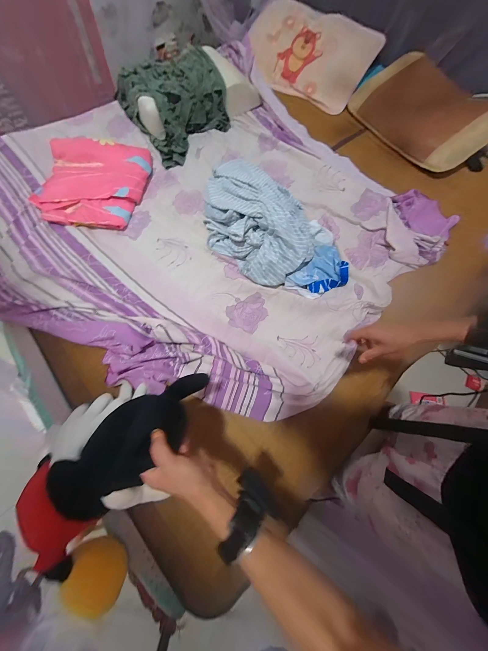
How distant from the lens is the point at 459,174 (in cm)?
103.5

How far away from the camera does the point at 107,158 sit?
0.90 meters

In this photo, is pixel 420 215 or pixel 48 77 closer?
pixel 420 215

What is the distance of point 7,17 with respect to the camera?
1.13 metres

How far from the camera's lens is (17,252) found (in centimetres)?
79.4

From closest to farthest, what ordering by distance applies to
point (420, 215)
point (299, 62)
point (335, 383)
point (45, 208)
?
point (335, 383) < point (45, 208) < point (420, 215) < point (299, 62)

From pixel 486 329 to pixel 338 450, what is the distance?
1.661 ft

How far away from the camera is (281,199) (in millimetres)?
886

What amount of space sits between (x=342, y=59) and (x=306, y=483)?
1910 millimetres

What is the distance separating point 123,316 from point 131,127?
3.380 ft

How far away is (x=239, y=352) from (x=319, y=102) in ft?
4.66

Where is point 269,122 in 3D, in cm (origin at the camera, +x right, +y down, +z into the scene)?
(13.0, -102.2, 113.8)

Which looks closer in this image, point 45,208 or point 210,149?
point 45,208

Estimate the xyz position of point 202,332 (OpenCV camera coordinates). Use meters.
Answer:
(-0.132, 0.023, 0.710)

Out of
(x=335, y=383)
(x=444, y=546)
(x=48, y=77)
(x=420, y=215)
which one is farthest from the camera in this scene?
(x=48, y=77)

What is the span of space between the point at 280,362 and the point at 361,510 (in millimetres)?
379

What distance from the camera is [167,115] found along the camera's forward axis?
97.0cm

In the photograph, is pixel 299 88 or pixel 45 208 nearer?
pixel 45 208

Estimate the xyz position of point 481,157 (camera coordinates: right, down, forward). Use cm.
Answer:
(109.5, -77.3, 104.2)

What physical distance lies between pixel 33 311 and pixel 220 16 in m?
1.71

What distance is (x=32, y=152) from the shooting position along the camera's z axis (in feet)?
3.28

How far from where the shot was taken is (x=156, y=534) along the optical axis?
21.40 inches

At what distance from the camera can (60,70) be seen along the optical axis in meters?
1.36
